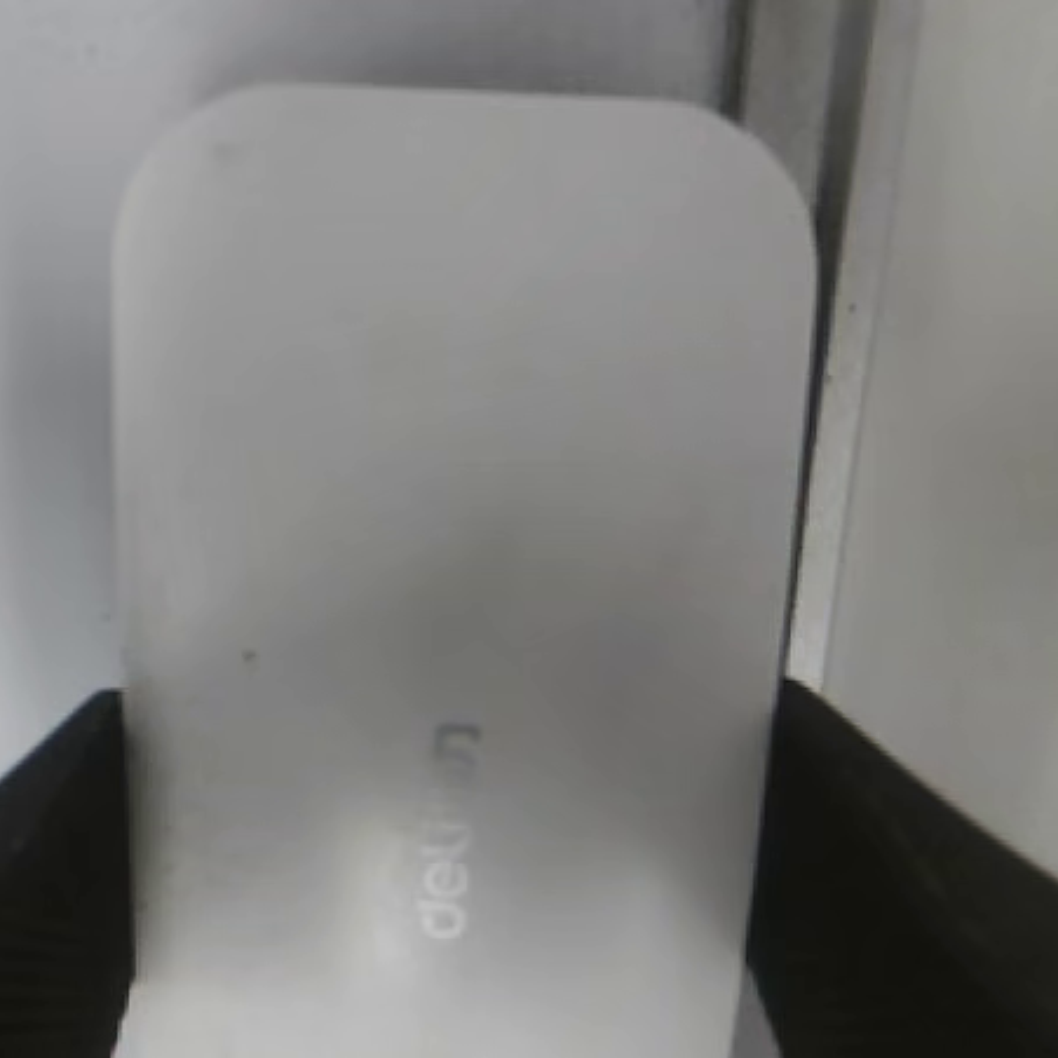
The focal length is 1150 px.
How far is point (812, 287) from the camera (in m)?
0.099
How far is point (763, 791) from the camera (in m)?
0.108
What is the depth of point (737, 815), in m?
0.108
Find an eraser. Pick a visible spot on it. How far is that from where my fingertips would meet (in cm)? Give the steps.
Where the fingertips would meet: pixel (442, 761), depth ≈ 12.1 cm
Eraser: pixel (460, 566), depth ≈ 10.0 cm
Ahead = object depth - fingertip depth = 10.0 - 12.1 = -2.1 cm
Right of the fingertips ≈ 0.2 cm
Down from the fingertips ≈ -2.1 cm
Total distance = sqrt(ahead^2 + right^2 + down^2) = sqrt((-2.1)^2 + 0.2^2 + (-2.1)^2) = 3.0 cm
